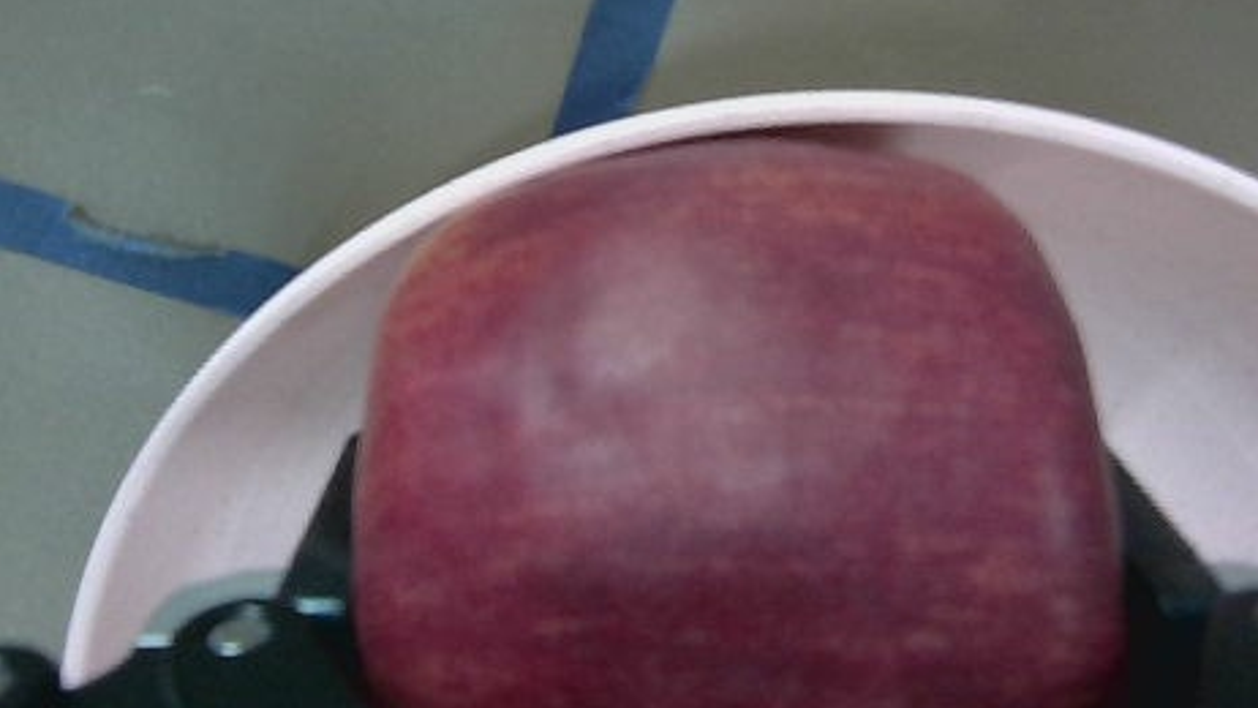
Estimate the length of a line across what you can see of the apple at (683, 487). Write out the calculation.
True size ≈ 7.2 cm
Endpoints: (358, 487), (1109, 487)
Apparent size = 1109 − 358 = 751 px
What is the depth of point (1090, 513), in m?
0.117
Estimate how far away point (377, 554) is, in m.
0.119
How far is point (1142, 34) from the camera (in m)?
0.158
